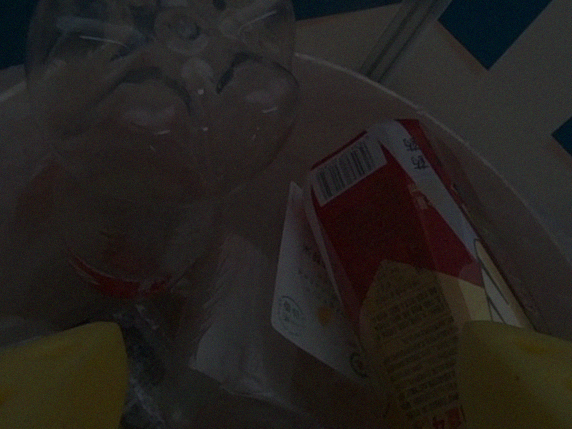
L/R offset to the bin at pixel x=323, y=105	Right by 16 millimeters
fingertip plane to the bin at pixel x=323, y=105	168 millimeters
